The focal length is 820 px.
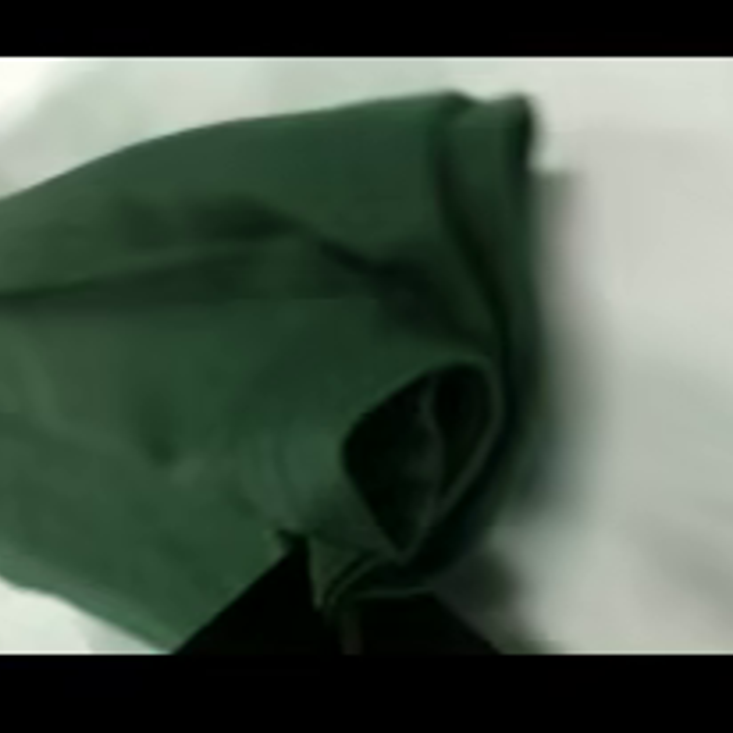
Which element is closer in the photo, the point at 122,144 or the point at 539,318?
the point at 539,318

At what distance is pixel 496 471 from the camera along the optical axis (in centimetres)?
16.5

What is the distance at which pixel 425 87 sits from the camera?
0.477 ft

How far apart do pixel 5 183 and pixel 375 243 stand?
0.491 feet

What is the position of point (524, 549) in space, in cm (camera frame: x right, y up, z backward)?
(3.3, -3.8, -17.0)

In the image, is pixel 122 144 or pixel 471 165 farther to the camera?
pixel 122 144

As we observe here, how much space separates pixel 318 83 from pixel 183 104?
0.04m

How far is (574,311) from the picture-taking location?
139mm

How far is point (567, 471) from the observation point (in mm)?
155

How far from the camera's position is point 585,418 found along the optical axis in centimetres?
14.7

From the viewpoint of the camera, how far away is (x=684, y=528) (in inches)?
5.59

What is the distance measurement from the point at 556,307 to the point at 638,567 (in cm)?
5.1

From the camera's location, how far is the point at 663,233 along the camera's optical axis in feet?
0.41

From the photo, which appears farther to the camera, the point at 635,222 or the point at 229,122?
the point at 229,122

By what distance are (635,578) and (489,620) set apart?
0.141 ft

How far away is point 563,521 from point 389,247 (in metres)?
0.06

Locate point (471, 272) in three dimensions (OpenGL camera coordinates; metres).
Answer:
(0.019, 0.017, -0.153)

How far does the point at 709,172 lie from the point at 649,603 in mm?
81

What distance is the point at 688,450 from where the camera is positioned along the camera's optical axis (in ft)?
0.45

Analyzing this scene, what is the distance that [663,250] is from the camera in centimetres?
12.5

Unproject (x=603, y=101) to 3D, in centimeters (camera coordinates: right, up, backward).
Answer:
(3.4, 3.8, -12.2)
